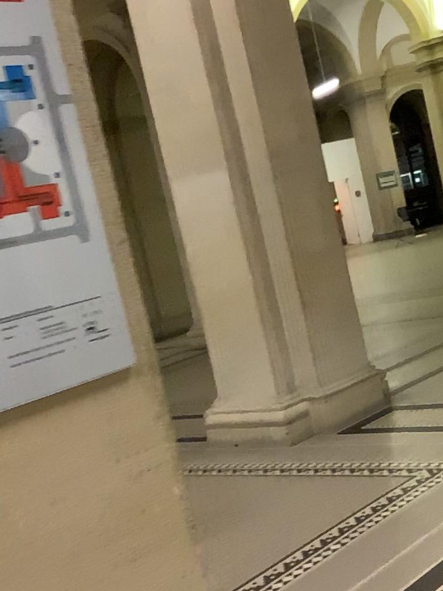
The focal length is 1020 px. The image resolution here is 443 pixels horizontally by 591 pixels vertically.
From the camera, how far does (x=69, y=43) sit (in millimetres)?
1793

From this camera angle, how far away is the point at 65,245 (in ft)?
5.55

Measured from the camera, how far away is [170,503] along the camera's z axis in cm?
180

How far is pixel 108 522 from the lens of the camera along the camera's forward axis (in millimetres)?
1698

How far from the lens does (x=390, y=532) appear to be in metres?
4.16

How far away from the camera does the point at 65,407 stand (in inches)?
65.5

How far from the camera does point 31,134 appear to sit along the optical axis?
167cm
